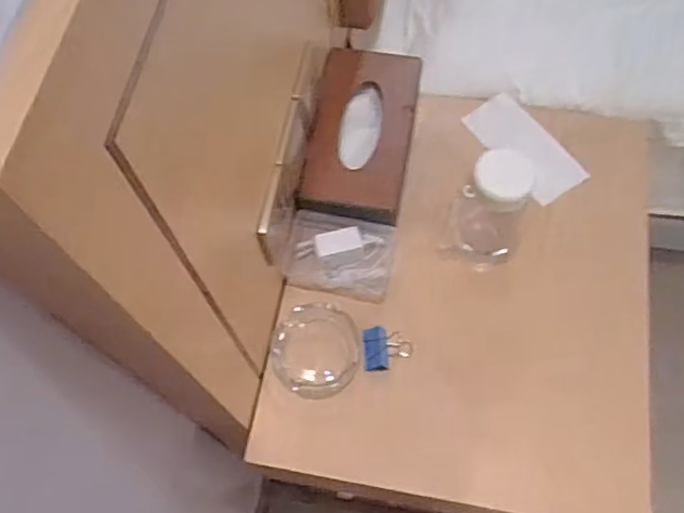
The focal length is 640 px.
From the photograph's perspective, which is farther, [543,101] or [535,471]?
[543,101]

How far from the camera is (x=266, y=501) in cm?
125.4

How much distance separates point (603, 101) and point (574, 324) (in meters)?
0.353

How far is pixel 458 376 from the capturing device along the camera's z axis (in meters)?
0.770

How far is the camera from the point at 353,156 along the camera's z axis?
2.632 ft

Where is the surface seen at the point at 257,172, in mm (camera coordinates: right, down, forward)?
(-99, -98, 752)

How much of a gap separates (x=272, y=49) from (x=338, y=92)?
0.486ft

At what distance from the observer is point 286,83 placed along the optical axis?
0.731 meters

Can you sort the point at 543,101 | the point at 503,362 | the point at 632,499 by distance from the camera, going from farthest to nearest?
the point at 543,101, the point at 503,362, the point at 632,499

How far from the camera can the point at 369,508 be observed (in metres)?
1.231

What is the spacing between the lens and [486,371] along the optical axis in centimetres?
77.2

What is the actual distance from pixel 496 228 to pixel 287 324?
28.7cm

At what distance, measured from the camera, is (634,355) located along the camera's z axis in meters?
0.739

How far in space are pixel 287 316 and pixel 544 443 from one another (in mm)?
335

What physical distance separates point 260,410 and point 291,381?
0.160ft

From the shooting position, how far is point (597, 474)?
2.332 feet

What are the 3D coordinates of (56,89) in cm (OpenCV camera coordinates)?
(-12.3, -7.2, 27.7)

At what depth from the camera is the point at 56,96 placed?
0.278 m

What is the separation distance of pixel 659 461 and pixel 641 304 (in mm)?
733

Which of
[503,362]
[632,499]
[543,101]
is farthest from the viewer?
[543,101]

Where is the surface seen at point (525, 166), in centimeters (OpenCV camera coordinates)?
(19.0, -9.3, 66.6)

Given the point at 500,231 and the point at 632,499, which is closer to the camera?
the point at 632,499

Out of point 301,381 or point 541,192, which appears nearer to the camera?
point 301,381
